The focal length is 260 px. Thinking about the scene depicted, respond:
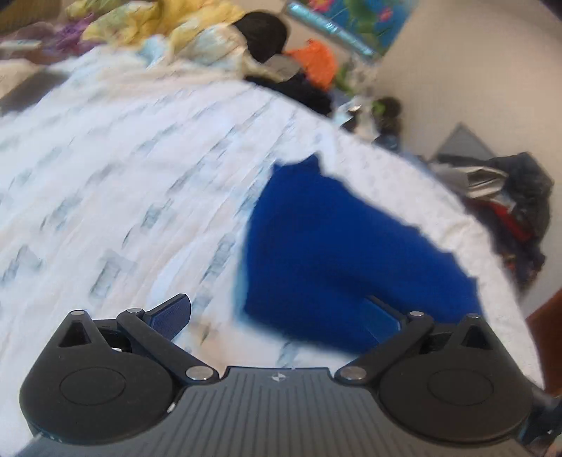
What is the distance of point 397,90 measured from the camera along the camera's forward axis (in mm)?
2510

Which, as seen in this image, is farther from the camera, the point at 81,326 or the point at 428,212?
the point at 428,212

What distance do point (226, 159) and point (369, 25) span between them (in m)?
2.62

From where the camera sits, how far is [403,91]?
2511 millimetres

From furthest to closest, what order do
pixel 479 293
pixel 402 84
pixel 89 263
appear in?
pixel 402 84 > pixel 479 293 > pixel 89 263

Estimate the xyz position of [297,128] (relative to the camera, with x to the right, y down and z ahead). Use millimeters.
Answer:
(42, -220, 510)

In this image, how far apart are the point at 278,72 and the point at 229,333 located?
0.96m

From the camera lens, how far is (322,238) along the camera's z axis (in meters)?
0.27

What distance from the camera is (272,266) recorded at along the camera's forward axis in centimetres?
21.7

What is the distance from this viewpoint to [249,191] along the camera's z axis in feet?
0.91

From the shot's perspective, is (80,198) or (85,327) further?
(80,198)

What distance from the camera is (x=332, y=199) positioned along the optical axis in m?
0.34

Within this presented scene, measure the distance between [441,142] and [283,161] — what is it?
8.445ft

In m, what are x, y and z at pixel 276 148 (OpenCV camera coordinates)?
(0.000, -0.133, 0.389)

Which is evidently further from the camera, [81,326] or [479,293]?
[479,293]

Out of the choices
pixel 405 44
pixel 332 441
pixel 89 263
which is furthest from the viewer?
pixel 405 44

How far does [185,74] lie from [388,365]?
58.2 cm

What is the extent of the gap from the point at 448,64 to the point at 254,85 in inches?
106.59

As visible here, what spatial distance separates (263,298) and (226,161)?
17.9cm

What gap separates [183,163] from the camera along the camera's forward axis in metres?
0.26

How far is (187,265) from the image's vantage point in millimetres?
182

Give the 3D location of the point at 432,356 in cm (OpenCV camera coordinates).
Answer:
(4.5, 3.5, 5.9)

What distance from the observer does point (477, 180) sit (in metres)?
1.34
